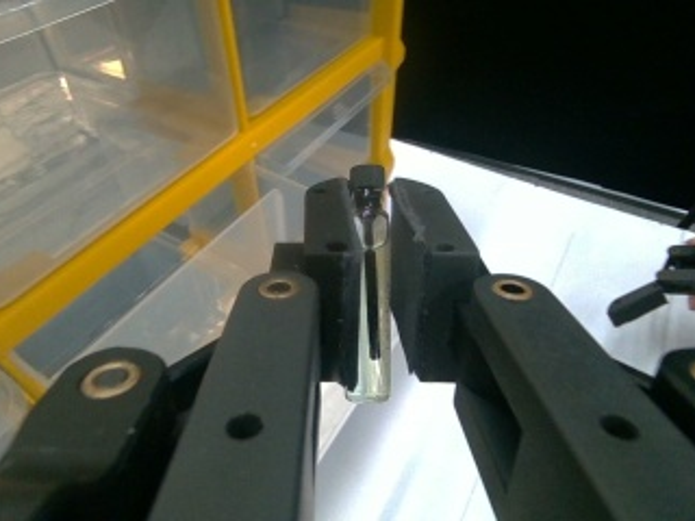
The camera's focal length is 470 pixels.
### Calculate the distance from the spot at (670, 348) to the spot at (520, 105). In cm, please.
102 cm.

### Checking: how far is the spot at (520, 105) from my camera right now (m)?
1.26 m.

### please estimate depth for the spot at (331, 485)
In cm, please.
31 cm.

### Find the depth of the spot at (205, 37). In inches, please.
7 in.

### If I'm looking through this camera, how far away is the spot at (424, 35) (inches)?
51 in.

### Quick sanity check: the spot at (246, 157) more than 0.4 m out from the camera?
No.

